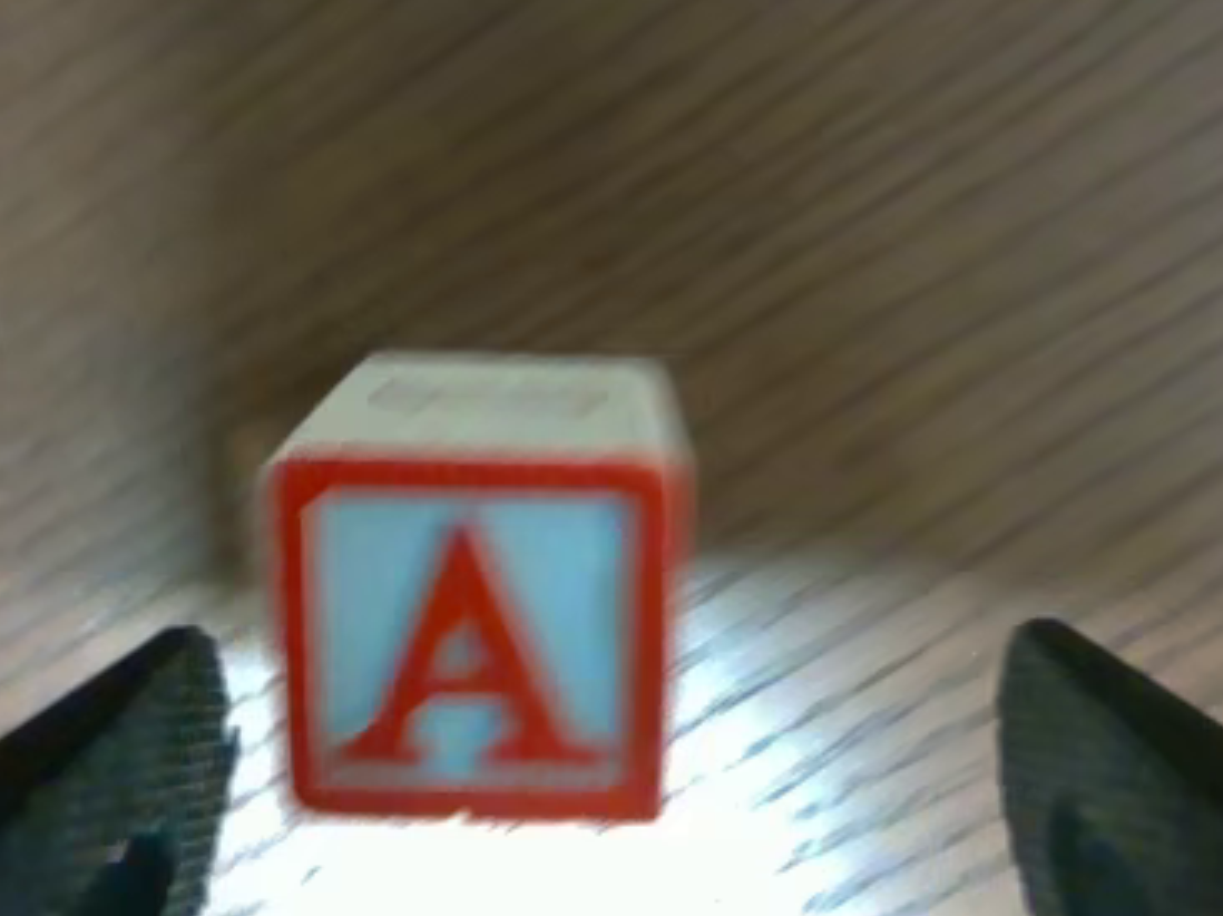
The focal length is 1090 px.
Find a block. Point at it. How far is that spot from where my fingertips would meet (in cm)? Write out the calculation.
Where the fingertips would meet: pixel (596, 710), depth ≈ 9.5 cm
Block: pixel (479, 479), depth ≈ 7.7 cm
Forward = object depth - fingertip depth = 7.7 - 9.5 = -1.8 cm
Right of the fingertips ≈ -0.8 cm
Down from the fingertips ≈ -2.3 cm
Total distance = √(forward² + right² + down²) = √((-1.8)² + (-0.8)² + (-2.3)²) = 3.0 cm
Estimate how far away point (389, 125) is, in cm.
10.2
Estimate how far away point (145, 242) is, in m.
0.104
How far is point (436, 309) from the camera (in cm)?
10.5
